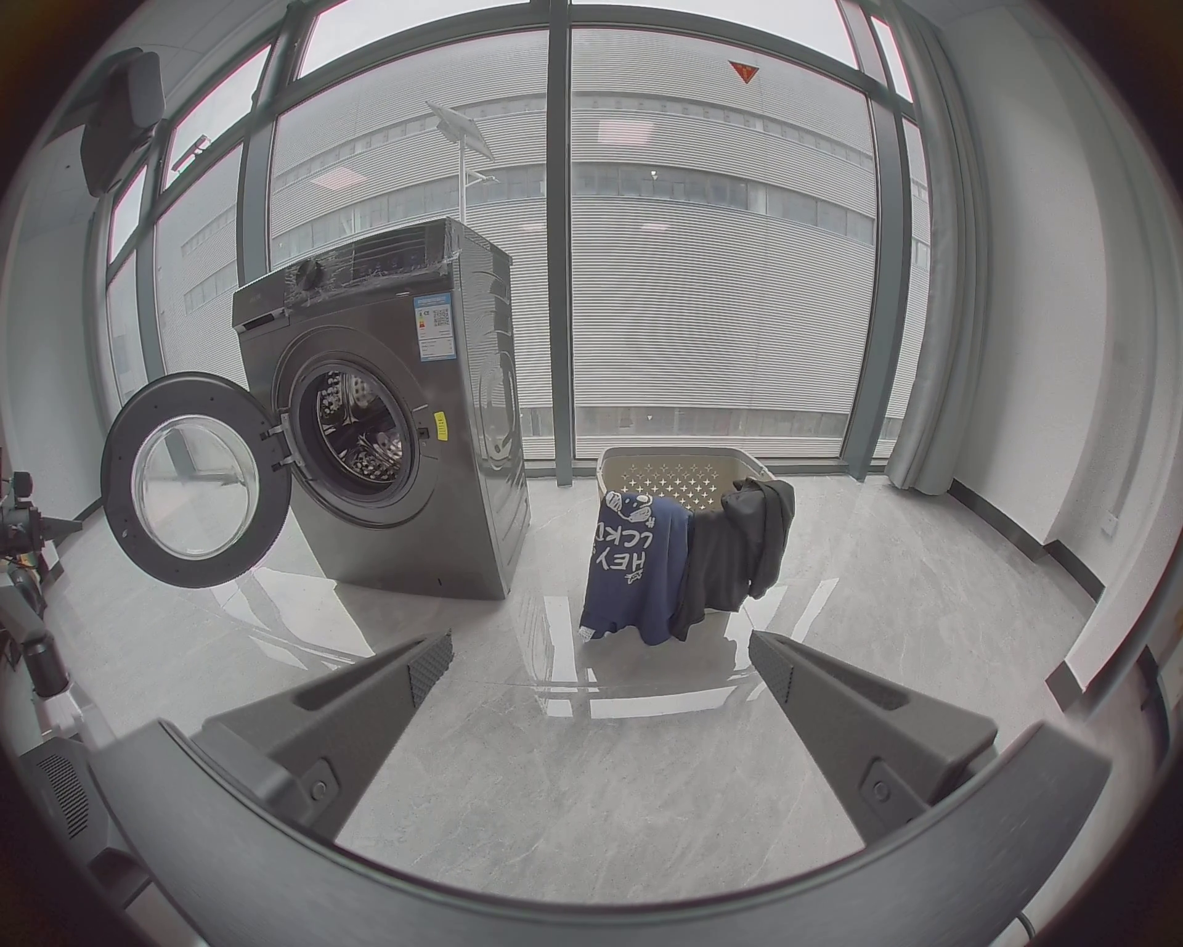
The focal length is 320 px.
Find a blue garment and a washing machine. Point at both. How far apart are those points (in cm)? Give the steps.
Blue garment: at (642, 534), depth ≈ 57.0 cm
Washing machine: at (400, 409), depth ≈ 55.0 cm
Gap in the image plane ≈ 51.1 cm
Depth gap = 57.0 - 55.0 = 2.0 cm
Total distance = sqrt(gap in the image plane^2 + depth gap^2) = sqrt(51.1^2 + 2.0^2) = 51.1 cm
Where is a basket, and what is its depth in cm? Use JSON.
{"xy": [687, 475], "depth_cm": 82.4}
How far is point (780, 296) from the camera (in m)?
1.14
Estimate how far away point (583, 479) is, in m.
1.39
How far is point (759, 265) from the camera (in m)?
1.09
